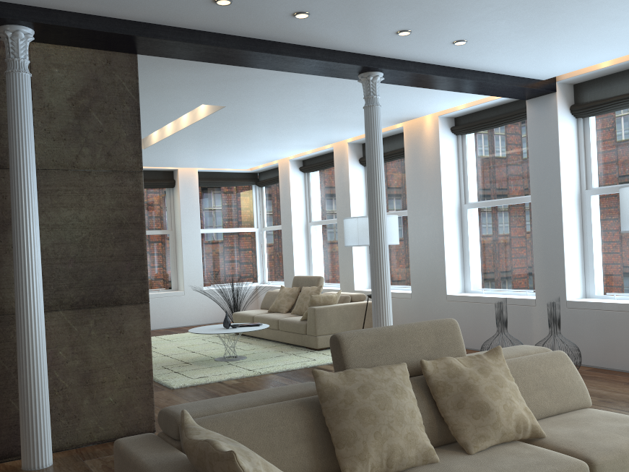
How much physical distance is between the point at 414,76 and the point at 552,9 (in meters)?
1.51

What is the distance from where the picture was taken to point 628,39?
5533 mm

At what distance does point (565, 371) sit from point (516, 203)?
4.43 m

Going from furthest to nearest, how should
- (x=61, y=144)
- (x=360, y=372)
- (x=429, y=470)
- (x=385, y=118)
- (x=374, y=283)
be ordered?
(x=385, y=118) → (x=374, y=283) → (x=61, y=144) → (x=360, y=372) → (x=429, y=470)

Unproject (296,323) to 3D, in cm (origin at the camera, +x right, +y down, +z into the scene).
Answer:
(-25, 120, 874)

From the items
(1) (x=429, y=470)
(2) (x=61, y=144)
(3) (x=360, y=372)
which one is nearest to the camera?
(1) (x=429, y=470)

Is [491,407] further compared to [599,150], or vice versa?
[599,150]

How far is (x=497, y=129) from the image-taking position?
8.06 m

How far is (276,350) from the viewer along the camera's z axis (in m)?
8.58

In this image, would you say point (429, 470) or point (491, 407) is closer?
point (429, 470)

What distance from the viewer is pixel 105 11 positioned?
14.1 feet

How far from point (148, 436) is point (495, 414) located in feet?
5.16

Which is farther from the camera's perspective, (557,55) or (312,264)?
(312,264)

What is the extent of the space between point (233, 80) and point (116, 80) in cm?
154

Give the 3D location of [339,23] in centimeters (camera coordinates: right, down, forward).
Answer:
(18, -156, 476)

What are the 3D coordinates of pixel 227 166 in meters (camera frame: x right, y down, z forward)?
(-1.66, -1.31, 12.15)

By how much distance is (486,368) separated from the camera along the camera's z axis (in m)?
3.19

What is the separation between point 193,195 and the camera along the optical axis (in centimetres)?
1231

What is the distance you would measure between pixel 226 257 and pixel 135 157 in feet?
26.8

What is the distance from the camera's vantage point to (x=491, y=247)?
8.14m

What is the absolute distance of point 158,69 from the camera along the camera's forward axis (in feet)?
18.6

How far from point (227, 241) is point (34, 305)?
8.84 m

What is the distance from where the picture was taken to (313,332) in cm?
839
